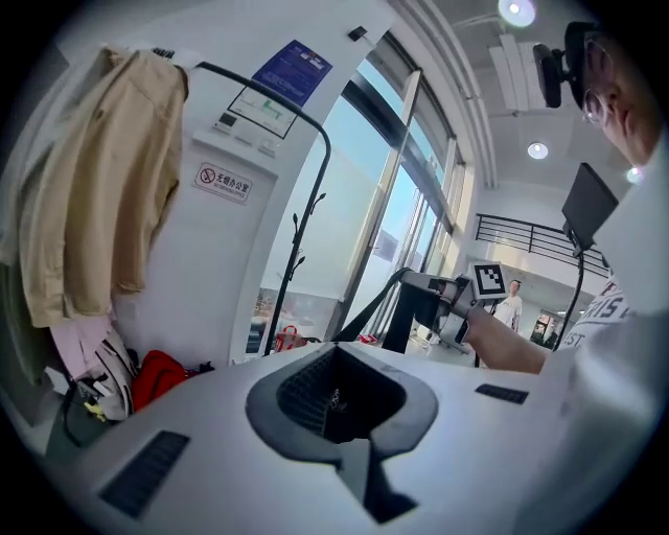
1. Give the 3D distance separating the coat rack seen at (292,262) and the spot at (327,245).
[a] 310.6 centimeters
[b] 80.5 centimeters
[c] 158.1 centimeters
b
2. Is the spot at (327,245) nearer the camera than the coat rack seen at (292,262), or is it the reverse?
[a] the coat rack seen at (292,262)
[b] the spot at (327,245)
a
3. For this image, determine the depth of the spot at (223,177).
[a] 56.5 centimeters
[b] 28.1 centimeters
a
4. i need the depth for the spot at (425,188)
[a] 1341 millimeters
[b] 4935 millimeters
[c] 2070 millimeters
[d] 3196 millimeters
c
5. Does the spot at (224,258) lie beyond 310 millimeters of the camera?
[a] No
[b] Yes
b
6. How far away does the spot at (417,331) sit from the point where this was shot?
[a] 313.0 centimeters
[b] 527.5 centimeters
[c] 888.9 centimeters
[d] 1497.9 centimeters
a
